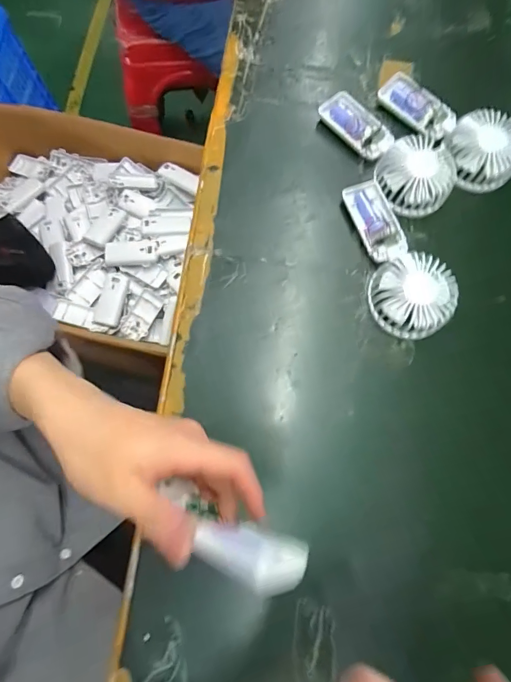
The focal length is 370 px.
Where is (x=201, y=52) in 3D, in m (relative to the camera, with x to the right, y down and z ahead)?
(-0.108, -0.571, 0.727)

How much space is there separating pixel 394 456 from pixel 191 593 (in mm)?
263

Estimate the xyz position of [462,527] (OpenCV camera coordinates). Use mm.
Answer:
(197, 177, 349)

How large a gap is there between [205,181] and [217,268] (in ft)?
0.383

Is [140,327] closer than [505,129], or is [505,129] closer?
[505,129]

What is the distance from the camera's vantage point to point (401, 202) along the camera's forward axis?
42.1cm

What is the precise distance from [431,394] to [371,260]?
161 millimetres

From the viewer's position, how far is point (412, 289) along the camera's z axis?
0.374 metres

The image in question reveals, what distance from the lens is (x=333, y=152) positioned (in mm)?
463

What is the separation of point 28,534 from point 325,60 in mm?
676

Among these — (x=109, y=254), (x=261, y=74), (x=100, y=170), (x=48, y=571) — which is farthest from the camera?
(x=100, y=170)

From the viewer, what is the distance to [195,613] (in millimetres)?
381

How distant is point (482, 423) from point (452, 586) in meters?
0.156

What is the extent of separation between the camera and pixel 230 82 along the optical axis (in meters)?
0.476

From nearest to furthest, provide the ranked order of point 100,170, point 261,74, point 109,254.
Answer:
1. point 261,74
2. point 109,254
3. point 100,170

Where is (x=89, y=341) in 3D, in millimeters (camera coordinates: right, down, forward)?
(-278, 0, 613)

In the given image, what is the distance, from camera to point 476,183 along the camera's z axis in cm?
42.9

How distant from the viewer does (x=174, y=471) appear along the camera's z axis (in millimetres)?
229

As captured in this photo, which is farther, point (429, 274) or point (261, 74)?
point (261, 74)

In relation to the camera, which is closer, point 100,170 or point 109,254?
point 109,254

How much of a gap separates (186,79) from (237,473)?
0.904 meters

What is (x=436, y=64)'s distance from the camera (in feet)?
1.673

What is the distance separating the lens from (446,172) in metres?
0.414
